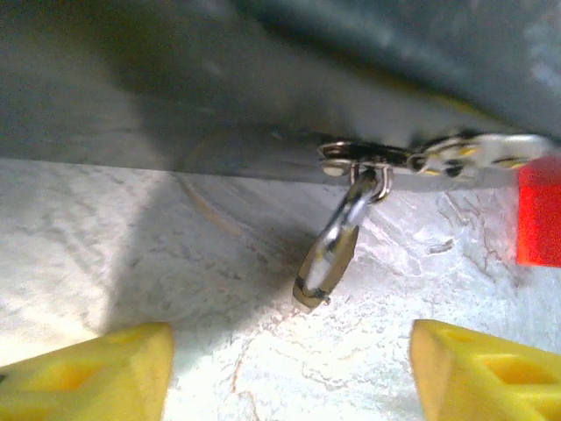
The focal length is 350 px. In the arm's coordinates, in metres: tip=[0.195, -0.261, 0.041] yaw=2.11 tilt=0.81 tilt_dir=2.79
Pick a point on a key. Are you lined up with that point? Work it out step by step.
Key: at (538, 210)
Going straight down, the gripper lands at: (240, 319)
Gap right in the picture ~ 0.224 m
Gap up in the picture ~ 0.040 m
Picture right, in the arm's axes = (cos(yaw), sin(yaw)) = (cos(2.11), sin(2.11)) = (-0.513, 0.858)
Picture up, in the arm's axes = (-sin(yaw), cos(yaw)) = (-0.858, -0.513)
Move = gap right * picture right + gap up * picture up = 0.224 * (-0.513, 0.858) + 0.040 * (-0.858, -0.513) = (-0.149, 0.172) m
New position = tip + move = (0.195, -0.261) + (-0.149, 0.172) = (0.046, -0.089) m
Length of the move = sqrt((-0.149)**2 + 0.172**2) = 0.228 m
Lined up (within 0.02 m)? 0.228 >= 0.02, so no
